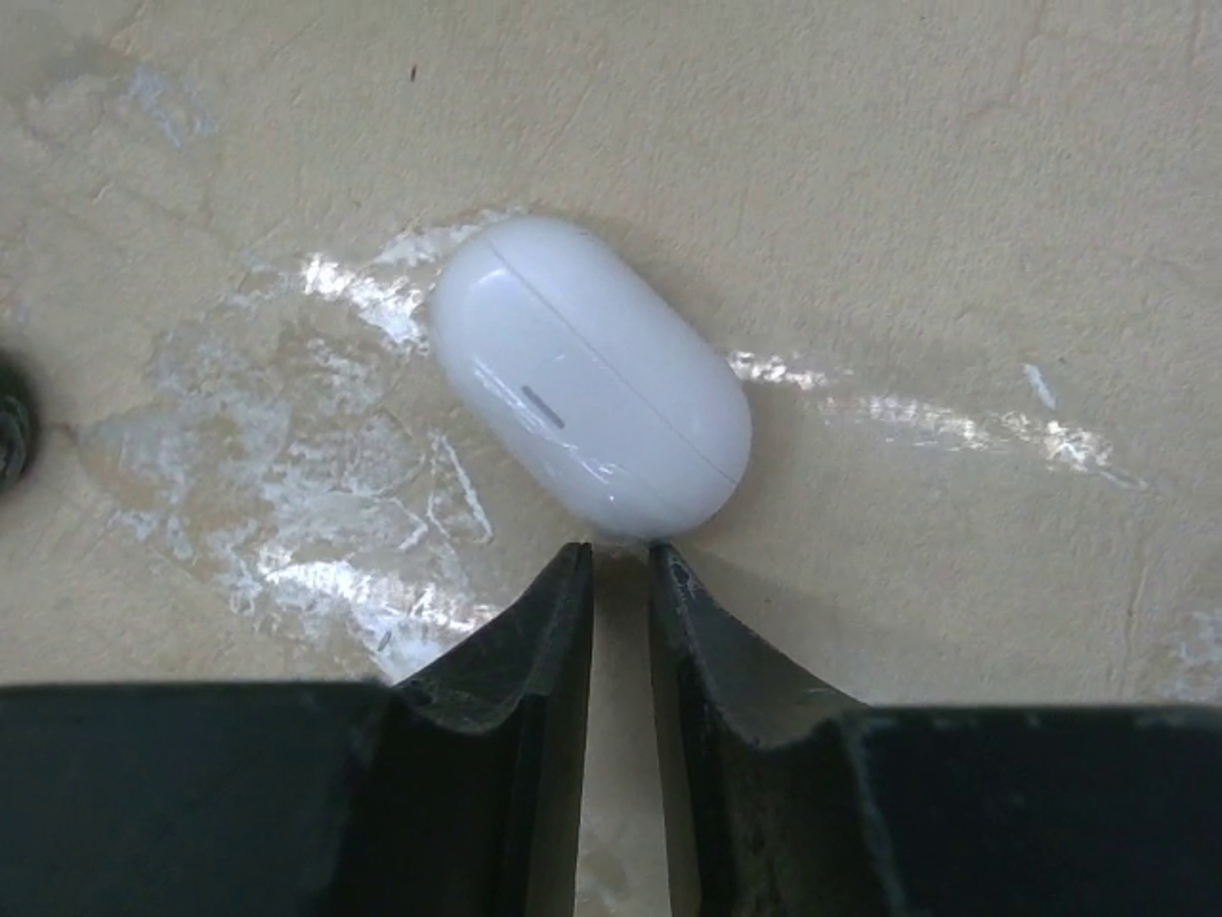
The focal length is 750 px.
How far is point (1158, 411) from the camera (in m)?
0.138
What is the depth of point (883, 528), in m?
0.146
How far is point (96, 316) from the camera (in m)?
0.167
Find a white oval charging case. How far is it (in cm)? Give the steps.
Position in the image: (625, 415)
Endpoints: (458, 250), (721, 508)
Size in the image = sqrt((721 - 458)^2 + (508 - 250)^2) = 368 px
Actual size ≈ 6.5 cm
Distance from the camera = focal length * actual size / size in the image = 750 * 6.5 / 368 = 13.2 cm
